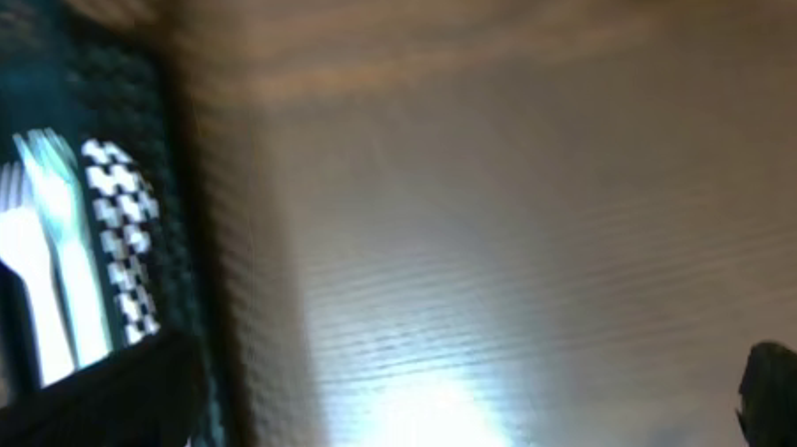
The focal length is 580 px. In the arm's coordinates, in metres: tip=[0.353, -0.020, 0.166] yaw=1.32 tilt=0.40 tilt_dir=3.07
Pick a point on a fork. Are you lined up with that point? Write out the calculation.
Fork: at (16, 234)
Going straight down, the gripper lands at: (498, 232)
Gap right in the image: about -0.235 m
Gap up in the image: about -0.005 m
Image right, in the arm's axes = (cos(yaw), sin(yaw)) = (cos(1.32), sin(1.32)) = (0.248, 0.969)
Image up, in the arm's axes = (-sin(yaw), cos(yaw)) = (-0.969, 0.248)
Move = gap right * image right + gap up * image up = -0.235 * (0.248, 0.969) + (-0.005) * (-0.969, 0.248) = (-0.053, -0.229) m
Goal = tip + move = (0.353, -0.020) + (-0.053, -0.229) = (0.300, -0.249) m
Distance to move = sqrt((-0.053)^2 + (-0.229)^2) = 0.235 m
Lined up (within 0.02 m)? 0.235 >= 0.02, so no
